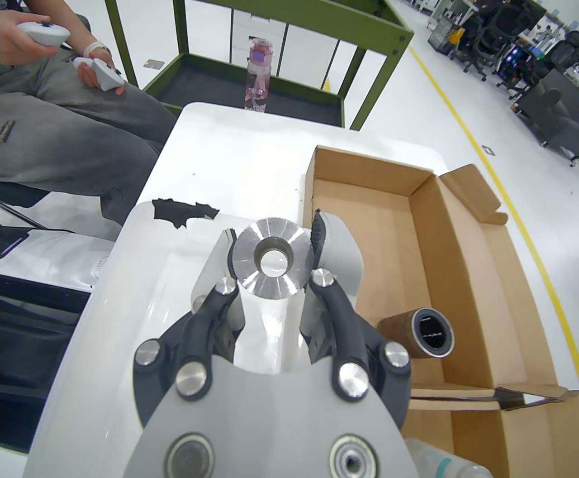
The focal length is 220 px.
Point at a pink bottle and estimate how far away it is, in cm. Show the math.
Location: (258, 75)
Opposite edges: (246, 73), (270, 75)
Size in the image = √((270 - 246)² + (75 - 73)²) = 24 px
True size ≈ 7.4 cm
Depth = focal length × true size / size in the image = 220 × 7.4 / 24 = 67.8 cm
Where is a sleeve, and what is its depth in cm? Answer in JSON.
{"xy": [419, 333], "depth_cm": 22.2}
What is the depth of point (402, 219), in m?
0.39
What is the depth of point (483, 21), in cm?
246.5
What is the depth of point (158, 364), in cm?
6.7
